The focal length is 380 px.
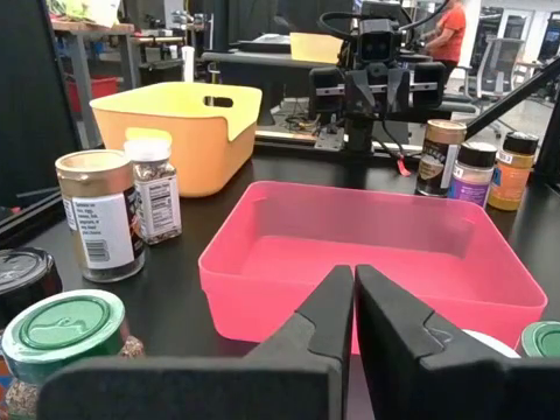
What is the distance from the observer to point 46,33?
5.311ft

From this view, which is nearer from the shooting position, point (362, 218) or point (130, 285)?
point (130, 285)

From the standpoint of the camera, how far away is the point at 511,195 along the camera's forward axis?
1.742 ft

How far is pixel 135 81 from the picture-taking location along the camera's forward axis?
3.449 meters

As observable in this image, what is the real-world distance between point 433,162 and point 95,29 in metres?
2.884

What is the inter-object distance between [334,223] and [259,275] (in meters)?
0.110

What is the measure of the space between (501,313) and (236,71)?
1032mm

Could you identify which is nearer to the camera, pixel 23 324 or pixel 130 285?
pixel 23 324

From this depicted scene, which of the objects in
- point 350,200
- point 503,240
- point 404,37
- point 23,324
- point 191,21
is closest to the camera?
point 23,324

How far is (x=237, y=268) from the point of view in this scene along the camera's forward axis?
370 mm

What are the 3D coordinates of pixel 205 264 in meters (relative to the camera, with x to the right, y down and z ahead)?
(-0.055, 0.041, 0.294)

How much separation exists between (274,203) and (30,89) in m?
1.591

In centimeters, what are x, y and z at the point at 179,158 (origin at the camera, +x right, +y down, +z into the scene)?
(-13.0, -6.7, 50.8)

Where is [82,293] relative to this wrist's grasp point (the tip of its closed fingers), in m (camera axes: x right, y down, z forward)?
(-0.115, 0.020, 0.082)

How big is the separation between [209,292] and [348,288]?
0.210m

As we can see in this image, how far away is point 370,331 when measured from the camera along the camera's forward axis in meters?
0.083

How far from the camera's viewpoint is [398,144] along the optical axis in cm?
71.8

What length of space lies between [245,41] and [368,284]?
136.1cm

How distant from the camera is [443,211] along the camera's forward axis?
405mm

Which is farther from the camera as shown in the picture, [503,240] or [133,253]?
[133,253]

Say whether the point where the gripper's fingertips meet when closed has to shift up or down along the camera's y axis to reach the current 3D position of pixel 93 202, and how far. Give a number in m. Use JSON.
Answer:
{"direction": "up", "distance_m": 0.026}

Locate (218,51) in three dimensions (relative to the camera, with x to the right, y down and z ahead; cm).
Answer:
(-17.9, -46.9, 114.8)

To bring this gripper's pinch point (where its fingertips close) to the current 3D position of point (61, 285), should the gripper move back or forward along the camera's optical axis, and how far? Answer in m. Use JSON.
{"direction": "forward", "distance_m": 0.115}

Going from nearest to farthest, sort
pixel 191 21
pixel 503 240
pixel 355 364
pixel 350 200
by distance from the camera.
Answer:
pixel 355 364
pixel 503 240
pixel 350 200
pixel 191 21

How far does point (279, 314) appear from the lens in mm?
280

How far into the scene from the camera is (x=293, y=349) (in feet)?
0.195

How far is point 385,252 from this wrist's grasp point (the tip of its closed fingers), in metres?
0.332
